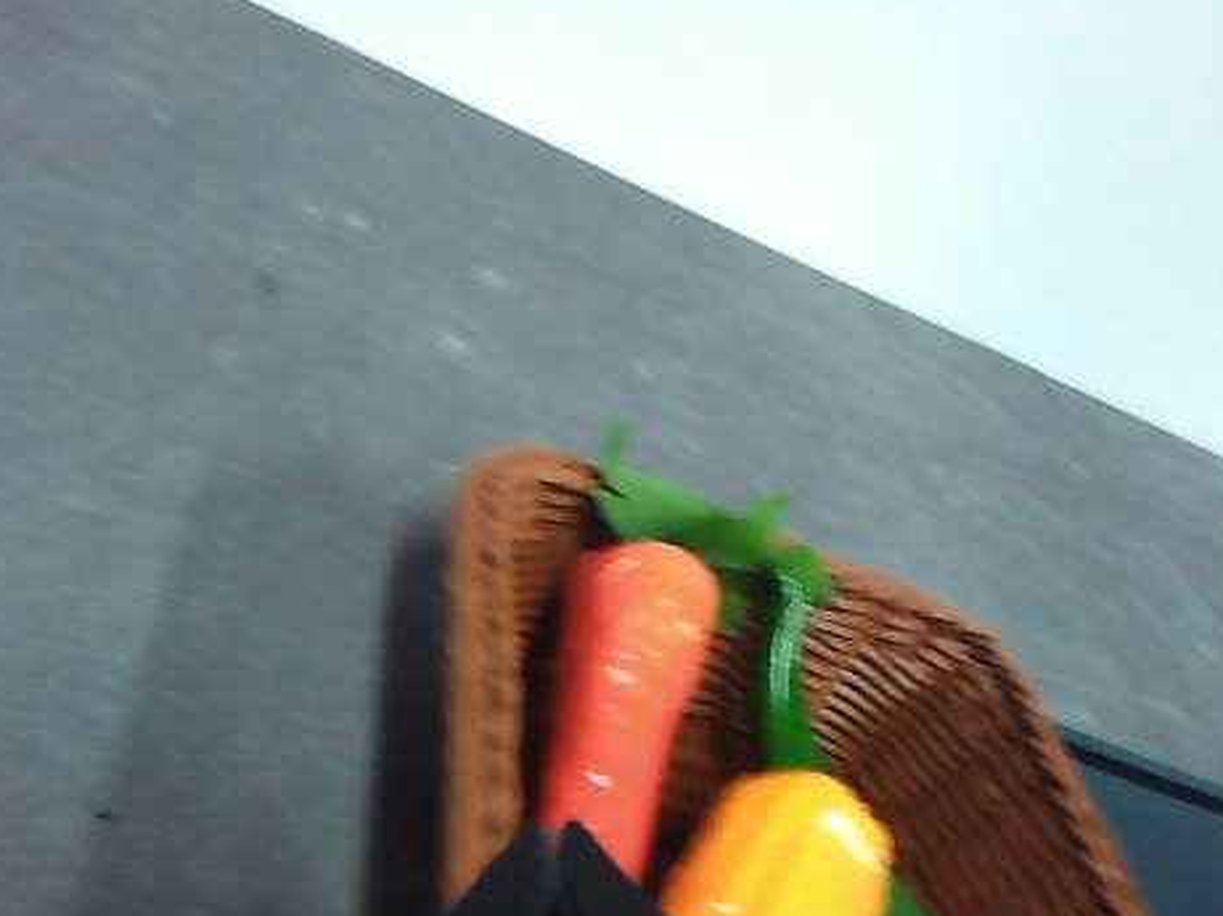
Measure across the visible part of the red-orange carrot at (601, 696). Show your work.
Physical size ≈ 3.3 cm
Edges: (553, 683), (678, 718)
Size in pixels = √((678 − 553)² + (718 − 683)²) = 130 px
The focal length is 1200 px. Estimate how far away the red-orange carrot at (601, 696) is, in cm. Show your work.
Distance = focal length × physical size ÷ size in pixels = 1200 × 3.3 ÷ 130 = 30.5 cm
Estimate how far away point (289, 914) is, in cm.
27.3
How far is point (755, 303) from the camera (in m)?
0.689
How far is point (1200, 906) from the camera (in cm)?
44.6
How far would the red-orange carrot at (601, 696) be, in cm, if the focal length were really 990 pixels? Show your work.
Distance = focal length × physical size ÷ size in pixels = 990 × 3.3 ÷ 130 = 25.1 cm
